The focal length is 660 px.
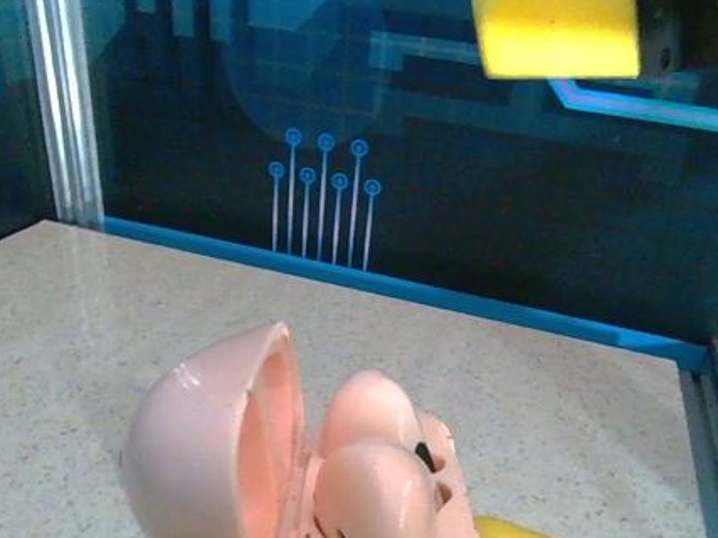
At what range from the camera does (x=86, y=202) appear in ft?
2.63

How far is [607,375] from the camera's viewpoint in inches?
22.03

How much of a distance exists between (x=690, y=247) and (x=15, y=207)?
27.89 inches

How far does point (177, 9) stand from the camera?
69.3 cm

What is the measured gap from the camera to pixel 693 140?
1.890ft

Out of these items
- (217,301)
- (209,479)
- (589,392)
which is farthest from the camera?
(217,301)

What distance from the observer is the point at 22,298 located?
61.0cm

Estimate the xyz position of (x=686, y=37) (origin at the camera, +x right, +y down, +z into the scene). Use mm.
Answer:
(94, -66, 187)

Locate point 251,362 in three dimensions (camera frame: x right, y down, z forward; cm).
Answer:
(-1.2, 1.0, 7.3)

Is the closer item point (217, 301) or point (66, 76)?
point (217, 301)

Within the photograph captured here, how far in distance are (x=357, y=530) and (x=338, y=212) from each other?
2.179 feet

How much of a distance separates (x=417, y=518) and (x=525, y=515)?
1.251 feet

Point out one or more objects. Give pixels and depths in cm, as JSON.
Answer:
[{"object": "lid", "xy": [212, 483], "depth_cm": 5.7}]

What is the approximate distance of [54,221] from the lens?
2.605 ft

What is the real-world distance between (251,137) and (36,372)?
0.34 meters

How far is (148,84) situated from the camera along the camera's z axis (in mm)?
737

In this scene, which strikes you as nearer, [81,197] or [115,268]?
[115,268]

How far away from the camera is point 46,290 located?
63.0 cm
